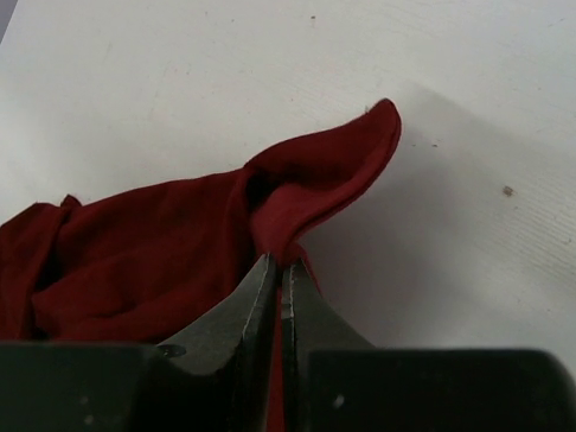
I want to know how far the surface at (187, 10) is from the camera. Use centimetres.
Answer: 46.2
I want to know how far the surface at (193, 227) is from the camera. Use centimetres.
Answer: 41.5
I want to know how far the surface at (334, 237) is from the camera. Use centimetres.
Answer: 34.1
I want to know how far the surface at (127, 58) is from the camera. Use centimetres.
Answer: 50.7
